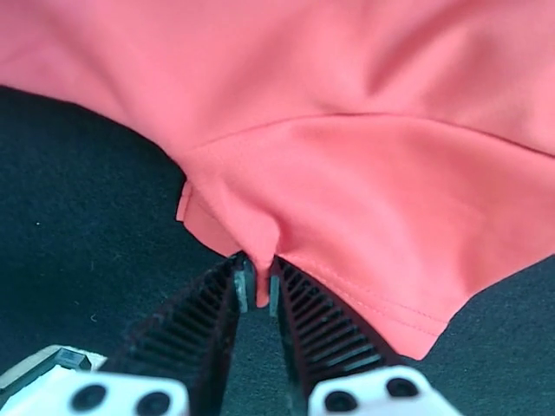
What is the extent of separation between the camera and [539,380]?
0.631ft

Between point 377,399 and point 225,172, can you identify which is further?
point 225,172

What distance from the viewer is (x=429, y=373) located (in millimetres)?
195

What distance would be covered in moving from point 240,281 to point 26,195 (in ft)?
0.355

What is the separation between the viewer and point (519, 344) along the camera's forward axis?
0.183 meters

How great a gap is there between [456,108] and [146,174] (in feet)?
0.377

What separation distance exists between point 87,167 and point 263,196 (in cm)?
7.7

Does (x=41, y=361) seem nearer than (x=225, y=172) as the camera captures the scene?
No

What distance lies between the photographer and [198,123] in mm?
126

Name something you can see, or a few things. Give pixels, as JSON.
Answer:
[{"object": "red shirt", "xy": [364, 199]}]

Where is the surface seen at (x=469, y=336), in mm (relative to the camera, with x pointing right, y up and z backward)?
(91, -62, -183)

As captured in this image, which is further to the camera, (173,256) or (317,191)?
(173,256)

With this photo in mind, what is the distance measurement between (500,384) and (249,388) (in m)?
0.127

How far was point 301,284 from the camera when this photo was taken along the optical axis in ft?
0.371

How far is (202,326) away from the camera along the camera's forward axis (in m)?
0.095

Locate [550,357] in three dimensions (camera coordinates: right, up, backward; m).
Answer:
(0.131, -0.073, -0.185)

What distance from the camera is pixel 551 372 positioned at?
0.621 feet

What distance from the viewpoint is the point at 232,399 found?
0.703ft
